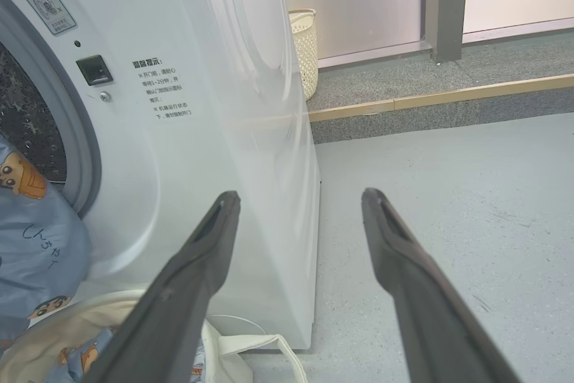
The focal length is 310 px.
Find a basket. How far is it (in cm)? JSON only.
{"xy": [303, 16], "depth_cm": 87.7}
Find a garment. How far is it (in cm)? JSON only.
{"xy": [3, 236], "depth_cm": 30.1}
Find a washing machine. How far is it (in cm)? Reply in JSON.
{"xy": [135, 14], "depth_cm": 21.0}
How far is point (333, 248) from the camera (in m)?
0.65
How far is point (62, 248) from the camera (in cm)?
32.8
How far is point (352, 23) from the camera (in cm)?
117.5
